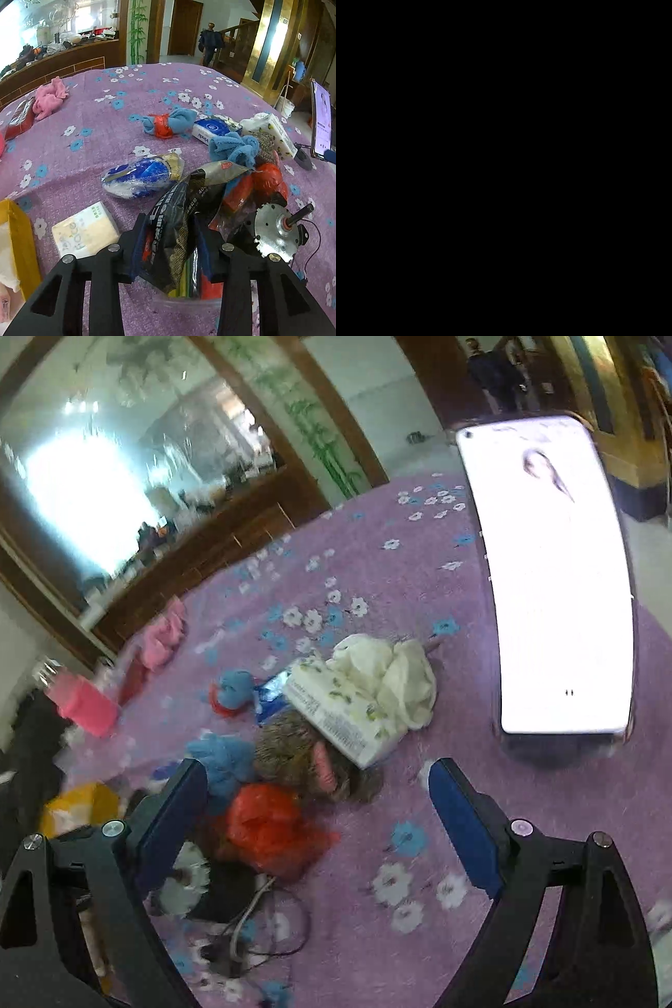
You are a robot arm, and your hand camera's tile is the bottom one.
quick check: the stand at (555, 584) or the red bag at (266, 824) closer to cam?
The stand
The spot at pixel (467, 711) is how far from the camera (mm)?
195 millimetres
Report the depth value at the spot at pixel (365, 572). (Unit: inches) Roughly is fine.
14 inches
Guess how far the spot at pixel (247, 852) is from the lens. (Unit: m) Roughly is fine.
0.16 metres
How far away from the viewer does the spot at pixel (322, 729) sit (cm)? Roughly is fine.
17 centimetres
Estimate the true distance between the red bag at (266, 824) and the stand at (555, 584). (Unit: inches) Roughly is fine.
7 inches
